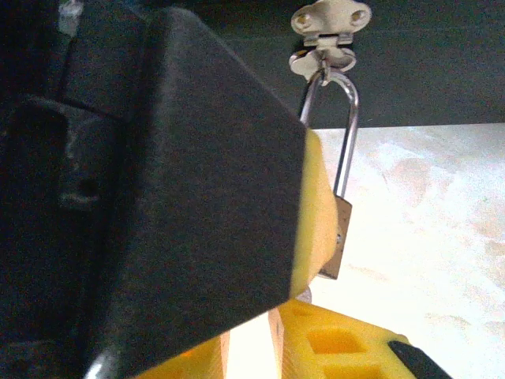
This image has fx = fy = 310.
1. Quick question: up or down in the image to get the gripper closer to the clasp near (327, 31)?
Up.
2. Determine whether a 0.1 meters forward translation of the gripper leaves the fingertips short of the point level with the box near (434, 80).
Nope.
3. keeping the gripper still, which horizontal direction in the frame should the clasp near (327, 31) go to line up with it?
Left.
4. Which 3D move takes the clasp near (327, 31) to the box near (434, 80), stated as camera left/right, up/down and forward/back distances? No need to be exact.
0.05 meters to the right, 0.01 meters down and 0.03 meters forward.
